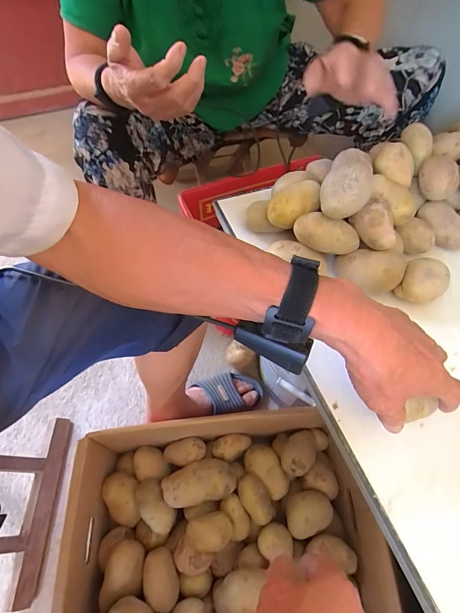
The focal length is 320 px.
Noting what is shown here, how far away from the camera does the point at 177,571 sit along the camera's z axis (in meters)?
0.459

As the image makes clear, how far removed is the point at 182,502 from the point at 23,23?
1267 mm

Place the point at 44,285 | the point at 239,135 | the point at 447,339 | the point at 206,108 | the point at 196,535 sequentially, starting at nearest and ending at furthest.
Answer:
the point at 44,285, the point at 447,339, the point at 196,535, the point at 206,108, the point at 239,135

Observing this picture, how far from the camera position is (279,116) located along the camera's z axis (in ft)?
2.460

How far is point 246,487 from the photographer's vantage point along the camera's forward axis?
0.507m

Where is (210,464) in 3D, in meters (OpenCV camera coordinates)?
(-0.032, 0.254, 0.522)

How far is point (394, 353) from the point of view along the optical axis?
0.785ft

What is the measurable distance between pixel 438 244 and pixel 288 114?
481 mm

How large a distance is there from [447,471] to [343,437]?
0.105 m

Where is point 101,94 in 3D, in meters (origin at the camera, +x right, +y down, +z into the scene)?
(-0.170, -0.281, 0.429)

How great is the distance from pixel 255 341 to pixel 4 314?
249mm

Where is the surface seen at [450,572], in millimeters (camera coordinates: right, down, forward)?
(192, 232, 282)

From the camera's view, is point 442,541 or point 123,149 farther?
point 123,149

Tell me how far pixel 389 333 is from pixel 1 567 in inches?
30.36

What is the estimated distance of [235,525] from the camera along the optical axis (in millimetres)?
486

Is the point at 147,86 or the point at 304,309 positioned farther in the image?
the point at 147,86

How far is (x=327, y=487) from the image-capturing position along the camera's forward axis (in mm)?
524

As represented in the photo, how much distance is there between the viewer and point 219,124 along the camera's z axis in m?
0.712

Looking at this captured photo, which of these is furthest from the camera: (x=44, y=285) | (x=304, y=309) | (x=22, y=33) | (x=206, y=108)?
(x=22, y=33)

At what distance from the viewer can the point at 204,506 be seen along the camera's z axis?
50.4 centimetres

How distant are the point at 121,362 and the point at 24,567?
40.2cm

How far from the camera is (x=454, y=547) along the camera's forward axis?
291 millimetres
